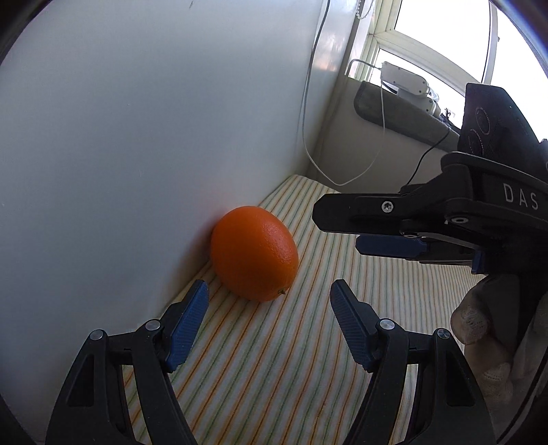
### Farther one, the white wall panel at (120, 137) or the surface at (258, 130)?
the surface at (258, 130)

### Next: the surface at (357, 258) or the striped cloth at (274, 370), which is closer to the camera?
the striped cloth at (274, 370)

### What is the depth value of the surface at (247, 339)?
134 millimeters

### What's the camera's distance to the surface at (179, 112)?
69 millimeters

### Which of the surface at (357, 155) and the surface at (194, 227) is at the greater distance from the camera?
the surface at (357, 155)

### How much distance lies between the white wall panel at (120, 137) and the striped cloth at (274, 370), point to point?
153 millimeters

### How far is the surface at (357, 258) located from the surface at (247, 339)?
147 millimeters

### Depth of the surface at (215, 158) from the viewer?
112 millimeters

